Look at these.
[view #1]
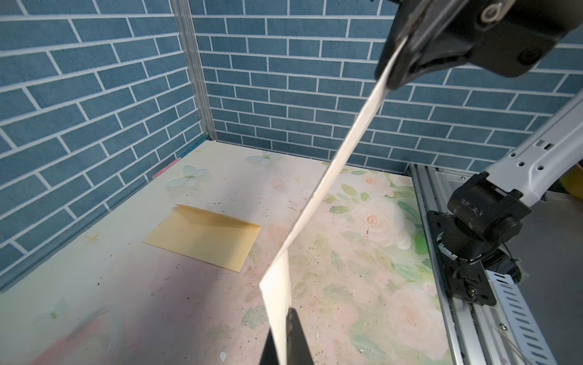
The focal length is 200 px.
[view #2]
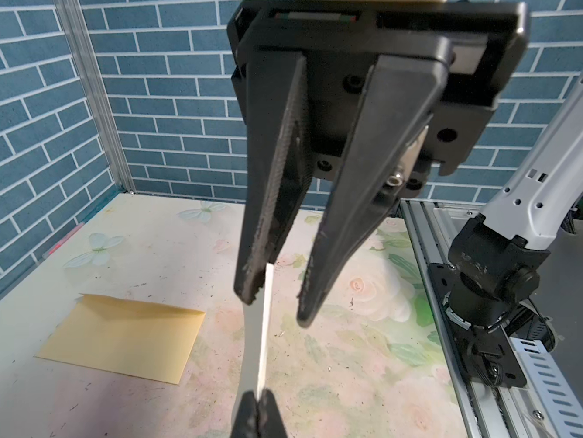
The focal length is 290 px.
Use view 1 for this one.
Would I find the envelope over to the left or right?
left
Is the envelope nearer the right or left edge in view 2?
left
